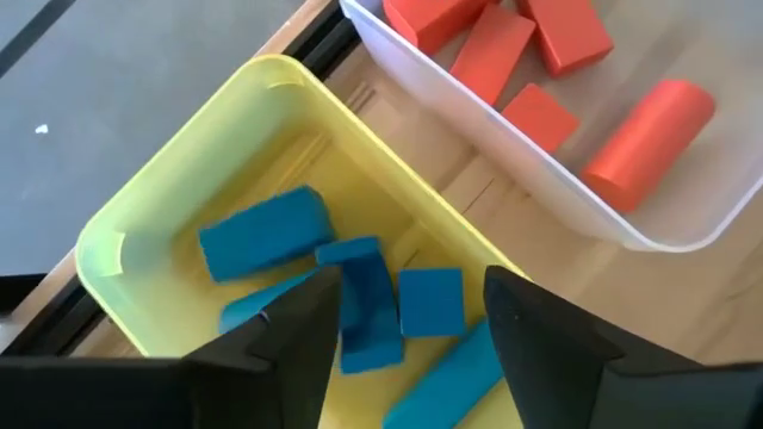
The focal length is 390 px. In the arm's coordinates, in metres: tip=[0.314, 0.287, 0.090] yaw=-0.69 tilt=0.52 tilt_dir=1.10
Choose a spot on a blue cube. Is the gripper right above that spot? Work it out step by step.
Blue cube: pixel (430, 286)
Where the gripper would land: (426, 283)
Offset right in the picture ~ 0.003 m
Offset up in the picture ~ -0.002 m
Picture right, in the arm's axes = (cos(yaw), sin(yaw)) = (cos(-0.69), sin(-0.69)) = (0.771, -0.637)
Picture up, in the arm's axes = (-sin(yaw), cos(yaw)) = (0.637, 0.771)
Move = offset right * picture right + offset up * picture up = 0.003 * (0.771, -0.637) + (-0.002) * (0.637, 0.771) = (0.001, -0.003) m
New position = tip + move = (0.314, 0.287) + (0.001, -0.003) = (0.315, 0.284) m
Length of the move = sqrt(0.001**2 + (-0.003)**2) = 0.003 m
Lined up (within 0.02 m)? 0.003 < 0.02, so yes
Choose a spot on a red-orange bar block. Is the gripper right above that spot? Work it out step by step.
Red-orange bar block: pixel (541, 118)
Where the gripper would land: (426, 283)
Offset right in the picture ~ 0.056 m
Offset up in the picture ~ 0.075 m
Picture right, in the arm's axes = (cos(yaw), sin(yaw)) = (cos(-0.69), sin(-0.69)) = (0.771, -0.637)
Picture up, in the arm's axes = (-sin(yaw), cos(yaw)) = (0.637, 0.771)
Move = offset right * picture right + offset up * picture up = 0.056 * (0.771, -0.637) + 0.075 * (0.637, 0.771) = (0.091, 0.022) m
New position = tip + move = (0.314, 0.287) + (0.091, 0.022) = (0.405, 0.309) m
Length of the move = sqrt(0.091**2 + 0.022**2) = 0.094 m
Lined up (within 0.02 m)? 0.094 >= 0.02, so no
